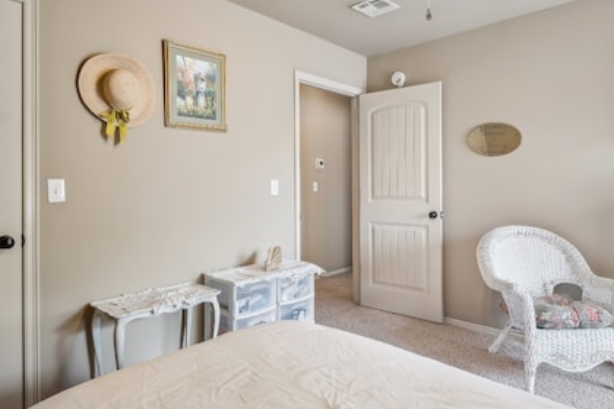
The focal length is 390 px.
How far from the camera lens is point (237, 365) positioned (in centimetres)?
128

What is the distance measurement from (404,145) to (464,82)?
2.36 feet

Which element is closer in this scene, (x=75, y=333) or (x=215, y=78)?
(x=75, y=333)

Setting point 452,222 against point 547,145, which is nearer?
point 547,145

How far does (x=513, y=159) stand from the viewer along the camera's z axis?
290 cm

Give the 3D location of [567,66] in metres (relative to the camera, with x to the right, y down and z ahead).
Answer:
(1.86, -0.98, 2.59)

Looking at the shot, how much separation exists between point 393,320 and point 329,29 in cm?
251

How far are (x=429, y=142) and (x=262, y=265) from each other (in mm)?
1714

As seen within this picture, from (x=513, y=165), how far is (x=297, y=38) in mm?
1999

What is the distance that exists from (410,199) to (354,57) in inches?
58.0

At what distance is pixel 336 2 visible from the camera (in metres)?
2.67

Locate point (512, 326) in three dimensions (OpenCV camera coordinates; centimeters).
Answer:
(143, 84, 264)

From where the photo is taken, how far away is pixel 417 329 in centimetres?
320

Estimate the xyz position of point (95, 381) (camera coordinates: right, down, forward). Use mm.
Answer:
(-594, 504, 1216)

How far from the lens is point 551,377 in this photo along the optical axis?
7.67 ft

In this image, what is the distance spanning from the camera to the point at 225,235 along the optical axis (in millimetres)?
2784

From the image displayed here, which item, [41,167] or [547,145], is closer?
[41,167]

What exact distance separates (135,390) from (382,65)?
3.41m

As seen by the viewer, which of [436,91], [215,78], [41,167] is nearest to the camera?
[41,167]

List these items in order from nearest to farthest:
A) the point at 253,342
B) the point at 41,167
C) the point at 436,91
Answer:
the point at 253,342 < the point at 41,167 < the point at 436,91

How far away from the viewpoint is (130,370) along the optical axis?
1279 mm

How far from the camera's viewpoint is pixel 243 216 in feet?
9.45

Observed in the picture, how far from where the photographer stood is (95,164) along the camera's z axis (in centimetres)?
222
